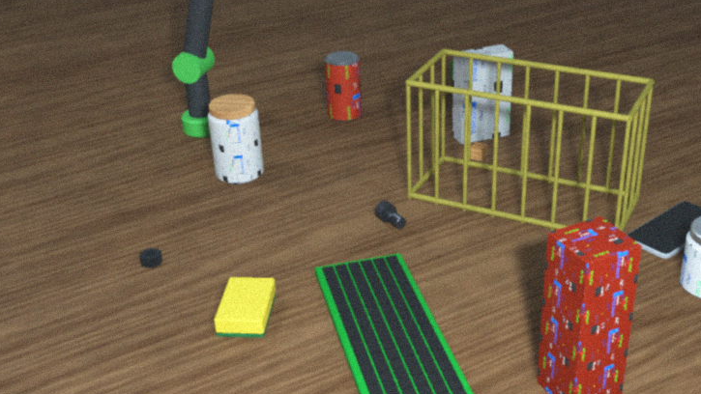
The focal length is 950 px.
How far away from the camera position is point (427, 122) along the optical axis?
1815mm

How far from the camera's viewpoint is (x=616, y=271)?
1021 mm

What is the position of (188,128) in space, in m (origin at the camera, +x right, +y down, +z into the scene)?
(-0.306, -0.128, 1.792)

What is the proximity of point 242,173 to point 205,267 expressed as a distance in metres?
0.251

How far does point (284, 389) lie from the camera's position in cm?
116.9

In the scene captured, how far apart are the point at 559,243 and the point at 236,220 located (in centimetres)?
64.2

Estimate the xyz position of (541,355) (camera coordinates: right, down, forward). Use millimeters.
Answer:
(229, 191, 1131)

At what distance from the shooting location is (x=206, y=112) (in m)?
1.791

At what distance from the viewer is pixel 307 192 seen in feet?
5.238

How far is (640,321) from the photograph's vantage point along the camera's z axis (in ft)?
4.119

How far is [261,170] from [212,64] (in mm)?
259

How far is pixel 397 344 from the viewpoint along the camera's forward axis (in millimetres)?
1209

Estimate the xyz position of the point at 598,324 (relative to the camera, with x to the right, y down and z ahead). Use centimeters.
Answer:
(27.5, 14.2, 104.7)

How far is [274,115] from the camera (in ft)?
6.140

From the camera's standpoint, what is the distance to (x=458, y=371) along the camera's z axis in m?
1.163
